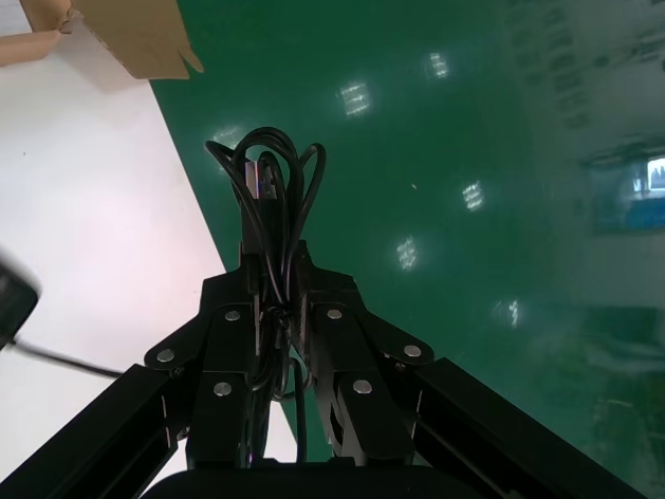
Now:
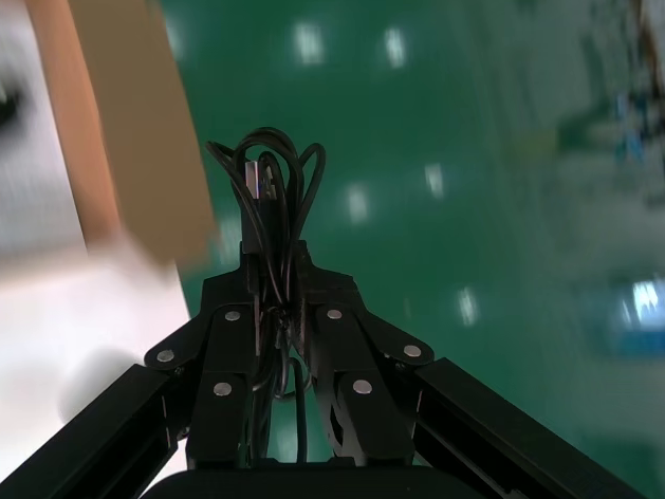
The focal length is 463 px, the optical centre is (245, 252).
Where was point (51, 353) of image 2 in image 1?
[13, 159]
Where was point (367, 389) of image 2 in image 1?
on the gripper
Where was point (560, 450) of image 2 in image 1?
on the gripper
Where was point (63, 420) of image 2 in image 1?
[40, 232]
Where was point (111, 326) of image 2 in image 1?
[79, 132]
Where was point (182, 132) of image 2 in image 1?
out of view
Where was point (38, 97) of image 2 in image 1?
out of view
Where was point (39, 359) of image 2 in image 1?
[0, 165]
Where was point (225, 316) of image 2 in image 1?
on the gripper
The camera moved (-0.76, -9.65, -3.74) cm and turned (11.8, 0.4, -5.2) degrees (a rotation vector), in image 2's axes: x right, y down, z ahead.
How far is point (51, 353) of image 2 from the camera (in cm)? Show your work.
In image 1: (13, 159)
Lens distortion: small
Corrected for the turn = (13, 159) rotated by (-11.8, -0.4, 5.2) degrees = (20, 235)
Shift in y = 235 - 353 = -118 px
Pixels from centre = 235 - 252 = -17 px
Depth = (focal length × move down - pixels from centre × move ahead) / shift = (463 × (-9.65) - (-17) × (-3.74)) / (-118) = (-4467.95 - 63.58) / (-118) = -4531.53 / (-118) = 38.4 cm
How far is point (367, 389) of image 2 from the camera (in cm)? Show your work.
In image 1: it moves with the camera, so can't triangulate
Depth by eye ≈ 8.9 cm
